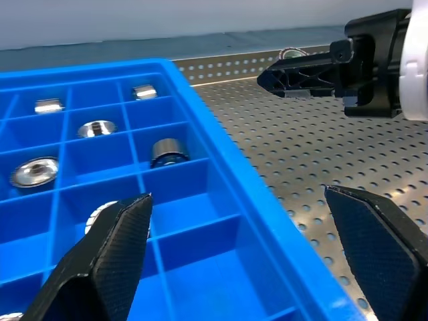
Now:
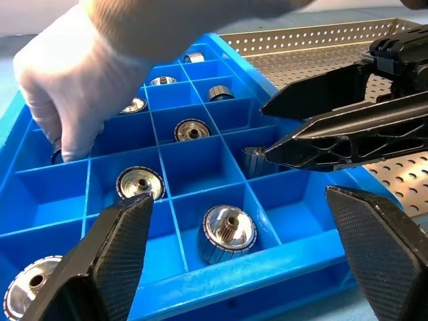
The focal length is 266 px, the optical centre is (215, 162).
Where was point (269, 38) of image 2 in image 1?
[237, 62]
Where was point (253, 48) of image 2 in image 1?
[219, 74]
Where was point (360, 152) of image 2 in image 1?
moved
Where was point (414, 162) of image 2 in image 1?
hidden
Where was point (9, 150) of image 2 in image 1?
out of view
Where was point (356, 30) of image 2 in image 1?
hidden
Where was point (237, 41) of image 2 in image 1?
[201, 66]
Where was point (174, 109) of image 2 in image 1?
[98, 183]
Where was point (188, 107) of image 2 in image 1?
[118, 179]
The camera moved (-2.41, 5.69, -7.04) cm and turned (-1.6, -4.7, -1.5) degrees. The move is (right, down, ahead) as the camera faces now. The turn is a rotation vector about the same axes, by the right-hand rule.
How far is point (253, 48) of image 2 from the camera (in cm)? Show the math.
Match in image 1: (219, 74)
Lens distortion: small
Corrected for the turn = (219, 74) rotated by (1.6, 4.7, 1.5) degrees = (243, 66)
Parallax in y = 66 - 48 = 18 px
Pixels from centre = 66 - 162 = -96 px
Depth = (focal length * move down - pixels from centre * move ahead) / parallax = (266 * 5.69 - (-96) * (-7.04)) / 18 = (1513.54 - 675.84) / 18 = 837.7 / 18 = 46.5 cm
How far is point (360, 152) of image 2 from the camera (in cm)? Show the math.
Match in image 1: it moved, so can't triangulate
Depth by eye: about 11.2 cm
